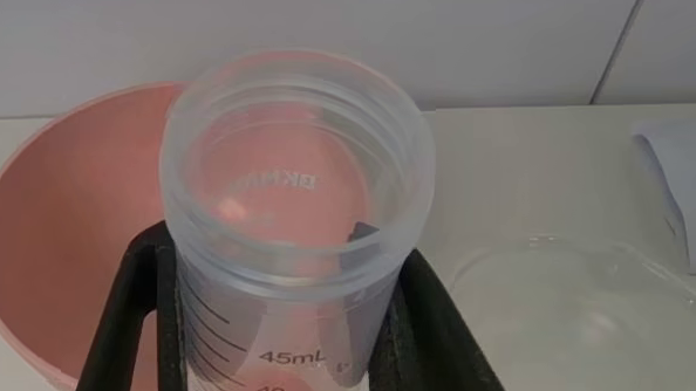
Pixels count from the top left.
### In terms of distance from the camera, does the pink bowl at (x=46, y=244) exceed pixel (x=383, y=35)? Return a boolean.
False

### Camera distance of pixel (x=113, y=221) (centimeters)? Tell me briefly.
The z-distance from the camera to pixel (x=113, y=221) is 32.3 centimeters.

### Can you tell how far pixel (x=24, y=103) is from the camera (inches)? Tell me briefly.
Pixel (x=24, y=103) appears at a camera distance of 15.4 inches.

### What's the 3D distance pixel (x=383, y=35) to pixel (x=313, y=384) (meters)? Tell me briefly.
From pixel (x=383, y=35) to pixel (x=313, y=384) it is 0.304 meters.

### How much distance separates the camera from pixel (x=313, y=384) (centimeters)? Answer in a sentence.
In this image, the depth of pixel (x=313, y=384) is roughly 11.0 centimeters.

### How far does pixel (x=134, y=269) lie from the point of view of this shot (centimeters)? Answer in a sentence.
From the viewpoint of this photo, pixel (x=134, y=269) is 11.1 centimeters away.

